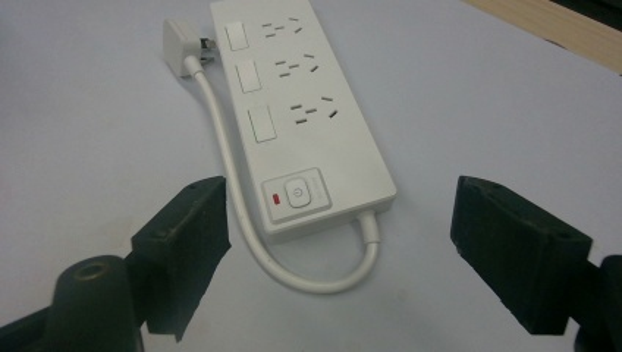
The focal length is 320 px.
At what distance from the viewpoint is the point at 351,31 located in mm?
296

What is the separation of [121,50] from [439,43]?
28.7cm

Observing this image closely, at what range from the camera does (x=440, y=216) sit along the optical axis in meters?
0.218

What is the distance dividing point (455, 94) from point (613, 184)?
128mm

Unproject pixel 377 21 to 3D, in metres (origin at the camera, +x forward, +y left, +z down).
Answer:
(0.302, -0.064, -0.147)

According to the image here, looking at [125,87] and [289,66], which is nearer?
[289,66]

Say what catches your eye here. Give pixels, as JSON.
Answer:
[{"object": "looped cord", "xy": [308, 282]}]

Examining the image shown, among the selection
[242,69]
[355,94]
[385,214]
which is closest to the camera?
[385,214]

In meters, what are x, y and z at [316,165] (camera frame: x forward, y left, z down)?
(0.206, -0.004, -0.007)

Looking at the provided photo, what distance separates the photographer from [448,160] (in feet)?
0.777

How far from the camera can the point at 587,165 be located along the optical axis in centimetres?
23.6

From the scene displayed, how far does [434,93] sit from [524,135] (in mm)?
76

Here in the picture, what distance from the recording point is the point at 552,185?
9.00 inches

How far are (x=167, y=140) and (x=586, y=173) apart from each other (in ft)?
1.026

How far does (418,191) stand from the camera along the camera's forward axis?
0.225 metres

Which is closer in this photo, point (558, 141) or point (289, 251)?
point (289, 251)

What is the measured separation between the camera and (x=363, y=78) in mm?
271

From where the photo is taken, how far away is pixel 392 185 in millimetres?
201
